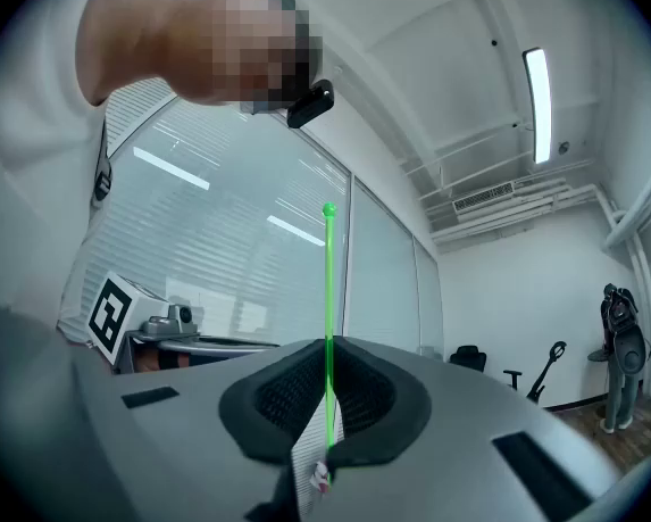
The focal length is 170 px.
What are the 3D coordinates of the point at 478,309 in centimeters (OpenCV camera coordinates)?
(226.2, 75.9, 199.3)

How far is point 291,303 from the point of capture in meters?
0.70

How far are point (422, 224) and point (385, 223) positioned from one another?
1228 mm

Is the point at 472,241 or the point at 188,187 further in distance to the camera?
the point at 472,241

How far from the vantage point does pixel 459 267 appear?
7.918 ft

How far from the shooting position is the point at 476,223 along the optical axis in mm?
1961

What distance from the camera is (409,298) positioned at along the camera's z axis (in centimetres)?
143.9

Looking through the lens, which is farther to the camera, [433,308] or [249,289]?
[433,308]

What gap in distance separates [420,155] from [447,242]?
163.1 centimetres

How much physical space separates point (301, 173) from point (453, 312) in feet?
9.37

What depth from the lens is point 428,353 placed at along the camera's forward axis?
1.57 metres

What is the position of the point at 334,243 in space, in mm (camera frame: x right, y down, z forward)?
(50, -94, 940)

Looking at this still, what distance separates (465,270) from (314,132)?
2.90 m

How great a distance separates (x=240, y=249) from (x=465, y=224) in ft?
9.31

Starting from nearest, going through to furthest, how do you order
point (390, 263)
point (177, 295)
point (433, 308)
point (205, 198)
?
point (177, 295)
point (205, 198)
point (390, 263)
point (433, 308)

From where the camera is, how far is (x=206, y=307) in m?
0.50

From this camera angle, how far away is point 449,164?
192.5 cm

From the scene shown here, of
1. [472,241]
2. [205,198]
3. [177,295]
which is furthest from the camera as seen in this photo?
[472,241]

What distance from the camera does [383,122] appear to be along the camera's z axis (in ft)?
5.53

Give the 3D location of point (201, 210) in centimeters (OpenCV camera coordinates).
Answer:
(-45.4, -17.7, 54.1)

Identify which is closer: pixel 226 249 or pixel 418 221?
pixel 226 249

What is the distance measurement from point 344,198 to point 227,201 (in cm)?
73.2

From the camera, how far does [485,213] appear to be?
1.83 meters
